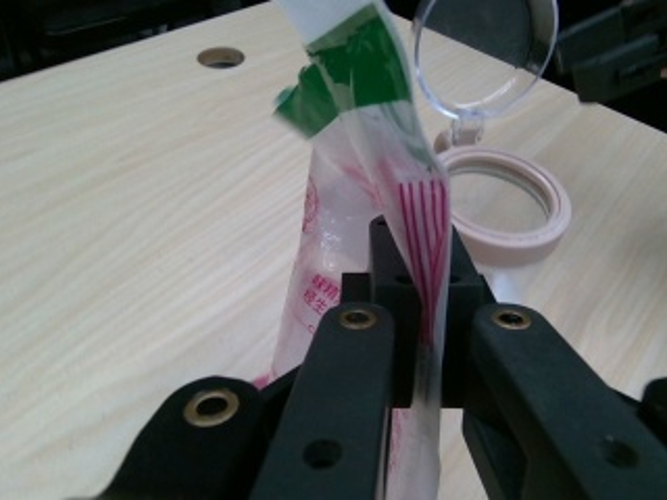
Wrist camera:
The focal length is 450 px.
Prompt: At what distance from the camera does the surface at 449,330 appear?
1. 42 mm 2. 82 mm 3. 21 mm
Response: 2. 82 mm

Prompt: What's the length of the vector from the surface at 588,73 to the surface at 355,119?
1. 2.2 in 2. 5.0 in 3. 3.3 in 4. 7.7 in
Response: 4. 7.7 in

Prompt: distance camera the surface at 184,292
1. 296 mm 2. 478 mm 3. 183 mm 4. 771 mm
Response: 1. 296 mm

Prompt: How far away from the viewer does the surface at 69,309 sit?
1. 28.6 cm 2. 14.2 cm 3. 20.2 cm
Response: 1. 28.6 cm

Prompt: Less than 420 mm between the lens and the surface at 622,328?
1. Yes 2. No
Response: 1. Yes

